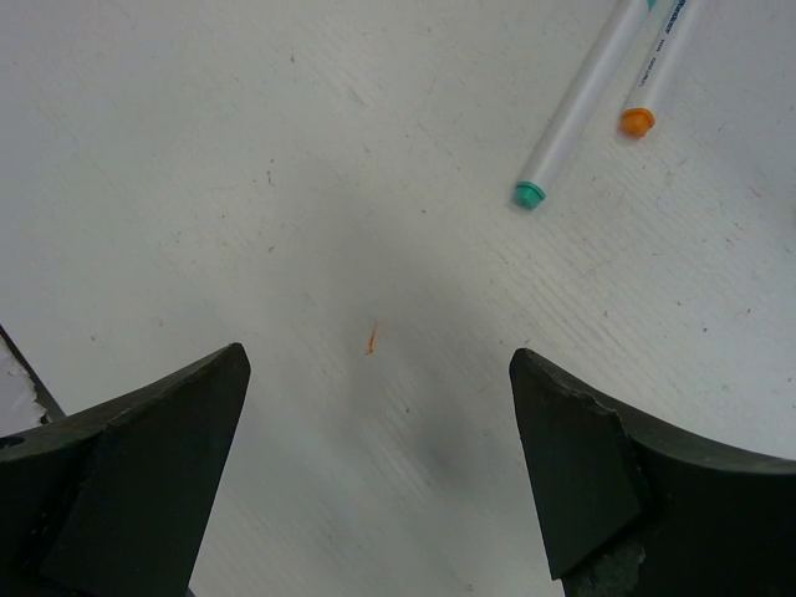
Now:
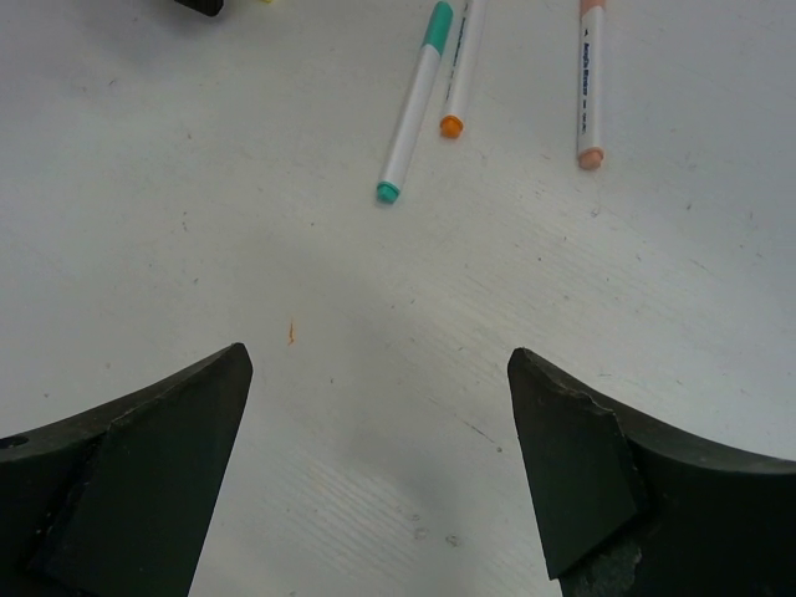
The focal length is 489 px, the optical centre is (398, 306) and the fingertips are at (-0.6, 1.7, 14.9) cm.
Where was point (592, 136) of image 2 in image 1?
out of view
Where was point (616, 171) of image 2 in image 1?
out of view
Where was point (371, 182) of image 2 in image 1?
[510, 174]
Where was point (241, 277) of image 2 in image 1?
[325, 258]
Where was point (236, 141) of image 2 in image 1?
[349, 77]
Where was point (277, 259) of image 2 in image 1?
[372, 245]
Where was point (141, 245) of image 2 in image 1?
[216, 189]
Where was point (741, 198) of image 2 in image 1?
out of view
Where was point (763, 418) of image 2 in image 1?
out of view
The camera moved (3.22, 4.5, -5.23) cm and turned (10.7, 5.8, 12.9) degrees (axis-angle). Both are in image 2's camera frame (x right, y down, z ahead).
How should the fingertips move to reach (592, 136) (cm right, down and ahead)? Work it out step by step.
Match in image 1: out of view, so can't triangulate
Depth by eye ≈ 25.2 cm
Right of the camera = (x − centre x) × depth ÷ focal length = (592 − 398) × 25.2 ÷ 489 = 10.0 cm
Down from the camera = (y − centre y) × depth ÷ focal length = (136 − 306) × 25.2 ÷ 489 = -8.8 cm
From the fingertips = (right, down, depth) − fingertips = (10.0, -8.8, 25.2) − (-0.6, 1.7, 14.9) = (10.6, -10.5, 10.3) cm
Would closing now pinch that exact spot? no
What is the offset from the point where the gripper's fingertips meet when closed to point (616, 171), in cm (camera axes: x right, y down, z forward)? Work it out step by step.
Match in image 1: out of view, so can't triangulate
Depth by eye ≈ 25.8 cm
Right of the camera = (x − centre x) × depth ÷ focal length = (616 − 398) × 25.8 ÷ 489 = 11.5 cm
Down from the camera = (y − centre y) × depth ÷ focal length = (171 − 306) × 25.8 ÷ 489 = -7.1 cm
From the fingertips = (right, down, depth) − fingertips = (11.5, -7.1, 25.8) − (-0.6, 1.7, 14.9) = (12.1, -8.8, 10.9) cm
Would closing now pinch that exact spot? no
